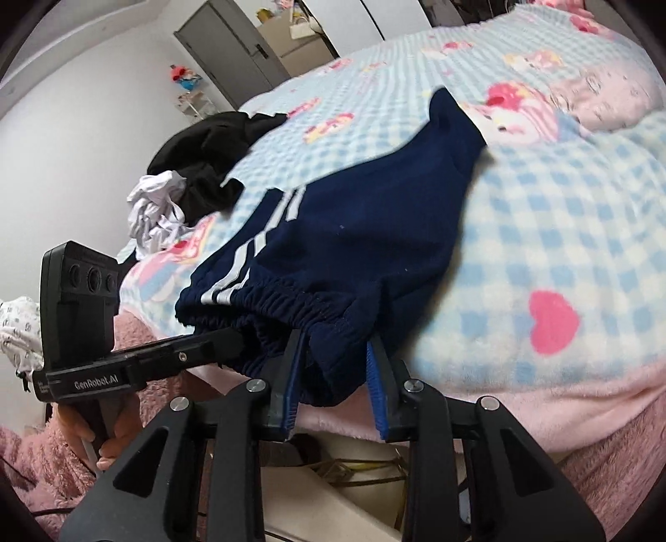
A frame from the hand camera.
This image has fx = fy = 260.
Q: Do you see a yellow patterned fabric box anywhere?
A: no
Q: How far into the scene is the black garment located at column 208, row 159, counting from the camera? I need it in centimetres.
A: 59.8
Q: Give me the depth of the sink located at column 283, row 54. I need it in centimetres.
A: no sink in view
